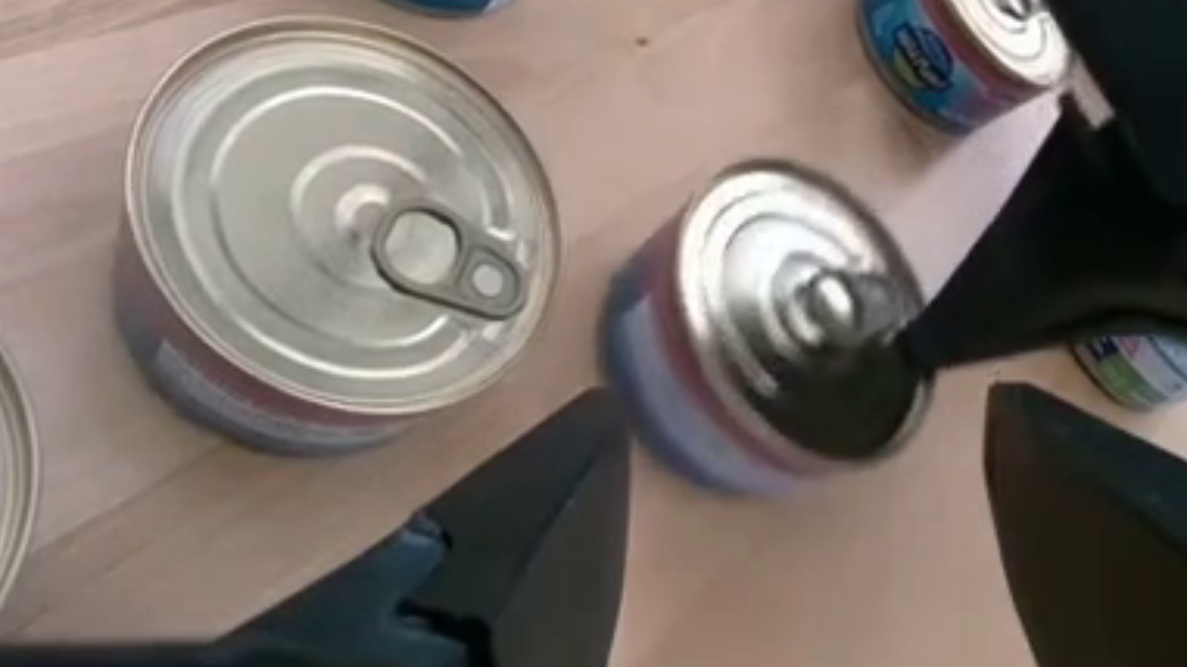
Tapping the salmon can seen at (338, 263) on its right side as the camera sees it: will that move the salmon can seen at (338, 263) away from the silver-lidded can seen at (767, 294)?
(A) no
(B) yes
B

If the arm picks up objects in order from the left of the image to the right, which does it grab first, the silver-lidded can seen at (767, 294) or the salmon can seen at (338, 263)?
(A) the silver-lidded can
(B) the salmon can
B

